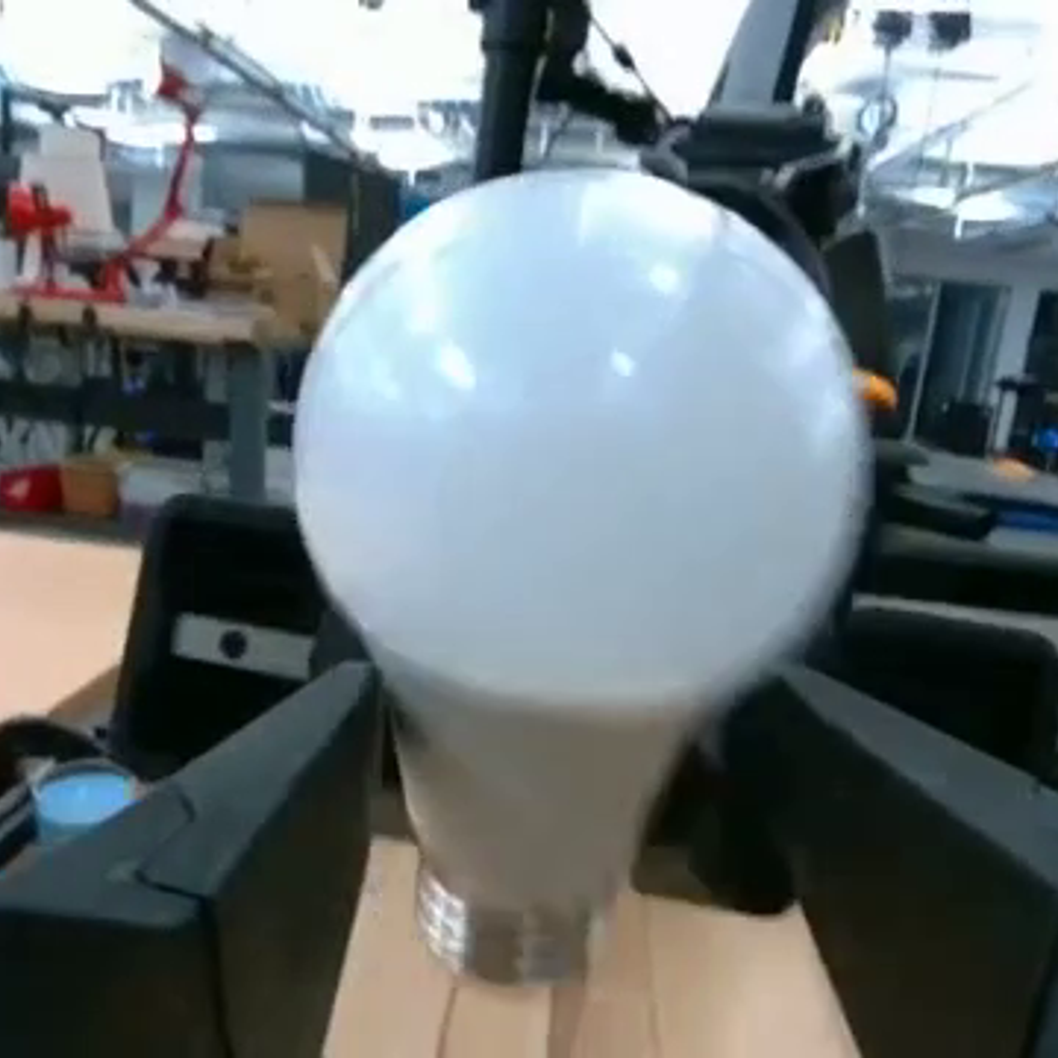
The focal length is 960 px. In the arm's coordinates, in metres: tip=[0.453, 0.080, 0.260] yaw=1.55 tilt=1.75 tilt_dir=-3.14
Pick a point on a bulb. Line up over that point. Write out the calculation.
Bulb: at (562, 468)
Where the gripper would land: (545, 921)
Offset right in the image ≈ -0.005 m
Offset up in the image ≈ -0.024 m (measured parallel to the ground, though from here the point appears above the landing spot)
Image right, in the arm's axes = (cos(yaw), sin(yaw)) = (cos(1.55), sin(1.55)) = (0.021, 1.000)
Image up, in the arm's axes = (-sin(yaw), cos(yaw)) = (-1.000, 0.021)
Move = offset right · image right + offset up · image up = -0.005 · (0.021, 1.000) + (-0.024) · (-1.000, 0.021) = (0.024, -0.006) m
Goal = tip + move = (0.453, 0.080) + (0.024, -0.006) = (0.477, 0.074) m
Length of the move = √(0.024² + (-0.006)²) = 0.025 m
Already lined up (within 0.02 m)? 0.025 ≥ 0.02, so no
